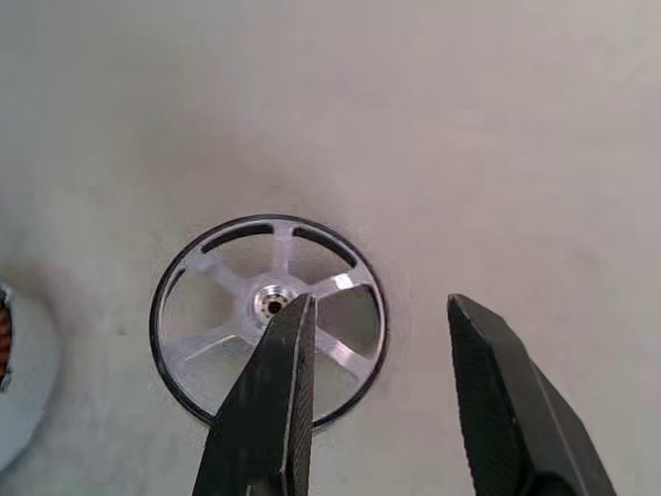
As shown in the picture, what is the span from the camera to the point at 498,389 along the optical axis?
0.070m

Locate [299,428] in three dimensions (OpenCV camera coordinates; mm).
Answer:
(-5, 28, 71)

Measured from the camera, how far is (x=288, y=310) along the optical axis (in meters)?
0.092

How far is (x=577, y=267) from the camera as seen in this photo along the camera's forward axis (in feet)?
0.600

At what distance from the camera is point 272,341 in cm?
8.0

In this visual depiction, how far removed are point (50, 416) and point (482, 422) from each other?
0.566 feet

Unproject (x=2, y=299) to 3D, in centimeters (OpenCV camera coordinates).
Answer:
(-12.1, 1.9, 16.9)

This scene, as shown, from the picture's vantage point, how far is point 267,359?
0.076 m

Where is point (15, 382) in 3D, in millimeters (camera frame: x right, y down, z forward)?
(-112, 48, 162)

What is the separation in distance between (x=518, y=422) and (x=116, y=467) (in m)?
0.155

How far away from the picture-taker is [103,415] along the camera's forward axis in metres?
0.175

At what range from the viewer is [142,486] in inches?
6.34

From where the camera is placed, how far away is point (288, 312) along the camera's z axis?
0.091 m

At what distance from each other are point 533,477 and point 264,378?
4.0cm

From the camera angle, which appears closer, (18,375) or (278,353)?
(278,353)

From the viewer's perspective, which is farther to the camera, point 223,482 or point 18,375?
point 18,375

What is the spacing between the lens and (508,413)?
6.6 cm

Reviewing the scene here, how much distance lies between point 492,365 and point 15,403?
16.9cm

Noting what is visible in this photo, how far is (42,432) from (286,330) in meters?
0.148
